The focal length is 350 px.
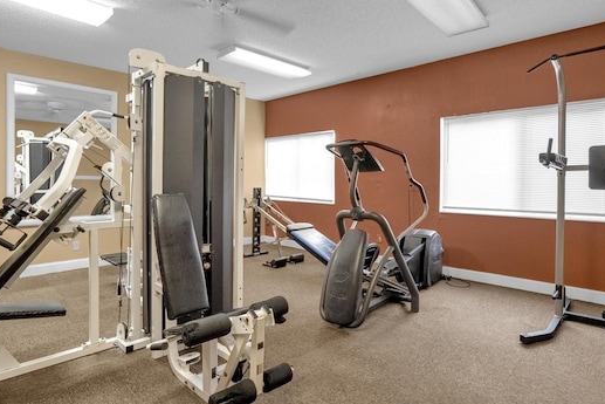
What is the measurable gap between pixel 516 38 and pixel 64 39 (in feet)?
15.3

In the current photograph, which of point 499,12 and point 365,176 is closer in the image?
point 499,12

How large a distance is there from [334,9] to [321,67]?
5.21 ft

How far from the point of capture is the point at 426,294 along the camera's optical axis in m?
3.62

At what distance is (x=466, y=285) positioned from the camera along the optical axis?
12.8ft

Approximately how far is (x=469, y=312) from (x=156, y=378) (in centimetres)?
254

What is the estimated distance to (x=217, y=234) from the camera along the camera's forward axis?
2259mm

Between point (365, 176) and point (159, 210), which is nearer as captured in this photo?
point (159, 210)

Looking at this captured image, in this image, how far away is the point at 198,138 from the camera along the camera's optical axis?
220 cm

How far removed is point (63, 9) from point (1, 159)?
2108mm

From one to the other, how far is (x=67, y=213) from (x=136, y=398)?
1.12m

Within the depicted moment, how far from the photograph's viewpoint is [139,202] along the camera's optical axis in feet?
7.58

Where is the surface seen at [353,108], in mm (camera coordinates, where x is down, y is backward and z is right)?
(-1411, -5189, 777)

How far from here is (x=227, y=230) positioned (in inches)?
90.6

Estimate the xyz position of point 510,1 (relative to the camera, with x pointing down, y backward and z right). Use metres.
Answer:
(-1.63, -2.71, 1.69)

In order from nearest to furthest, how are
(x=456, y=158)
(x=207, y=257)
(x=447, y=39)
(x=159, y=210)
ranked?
(x=159, y=210) → (x=207, y=257) → (x=447, y=39) → (x=456, y=158)

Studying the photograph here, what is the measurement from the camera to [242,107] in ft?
7.58

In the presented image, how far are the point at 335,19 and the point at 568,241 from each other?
10.2 feet

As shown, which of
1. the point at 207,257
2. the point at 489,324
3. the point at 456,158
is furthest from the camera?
the point at 456,158

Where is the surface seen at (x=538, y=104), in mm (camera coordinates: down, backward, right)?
(-1011, -3492, 2455)

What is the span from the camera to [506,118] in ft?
12.4

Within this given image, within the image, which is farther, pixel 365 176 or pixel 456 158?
pixel 365 176

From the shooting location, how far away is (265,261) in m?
5.08
